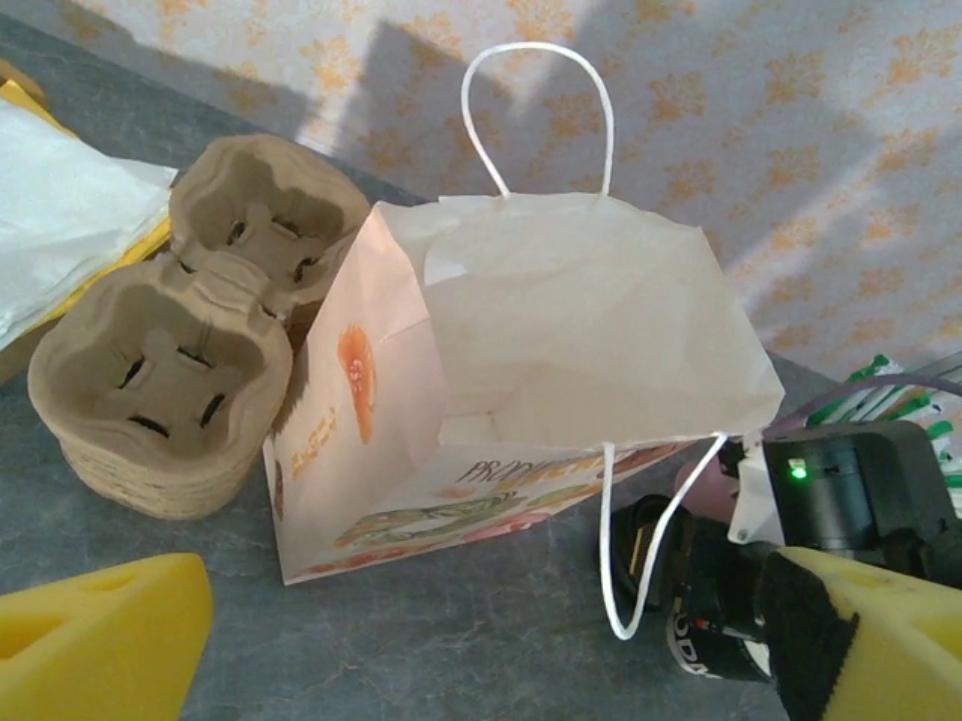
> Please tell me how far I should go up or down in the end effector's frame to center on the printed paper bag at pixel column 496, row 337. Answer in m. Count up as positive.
-0.090
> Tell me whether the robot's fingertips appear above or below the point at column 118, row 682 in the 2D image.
above
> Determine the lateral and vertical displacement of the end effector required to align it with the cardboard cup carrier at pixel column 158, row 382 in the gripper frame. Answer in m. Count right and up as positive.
[-0.177, -0.078]
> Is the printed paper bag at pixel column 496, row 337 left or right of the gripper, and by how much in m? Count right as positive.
+0.010
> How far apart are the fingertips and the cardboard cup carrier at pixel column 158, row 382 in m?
0.288
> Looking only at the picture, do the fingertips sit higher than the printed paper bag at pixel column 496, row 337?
no
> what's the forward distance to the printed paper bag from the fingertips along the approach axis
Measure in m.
0.306
